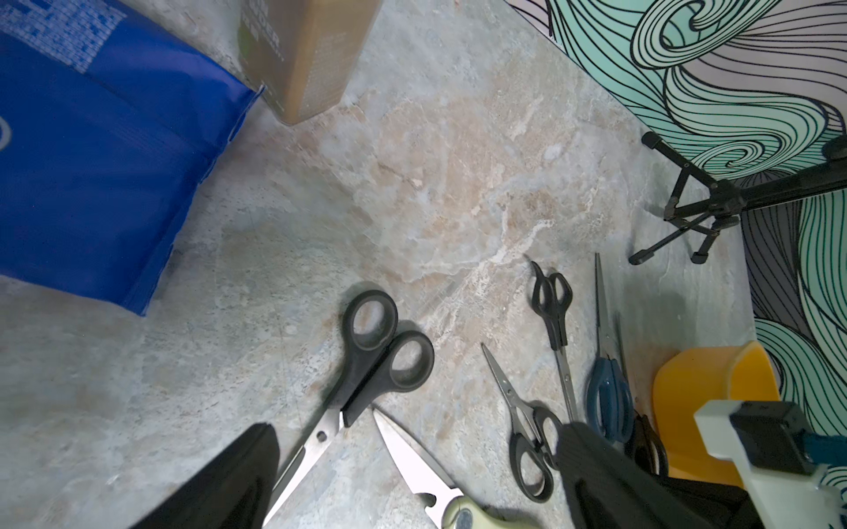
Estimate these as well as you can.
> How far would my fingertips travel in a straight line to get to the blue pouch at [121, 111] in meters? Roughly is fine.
about 0.16 meters
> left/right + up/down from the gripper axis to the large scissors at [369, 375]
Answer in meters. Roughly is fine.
0.03 meters to the left; 0.04 meters down
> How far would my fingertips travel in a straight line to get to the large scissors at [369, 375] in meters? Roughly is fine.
about 0.08 meters
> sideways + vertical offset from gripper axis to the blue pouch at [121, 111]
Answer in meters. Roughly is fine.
0.12 meters to the left; 0.09 meters up
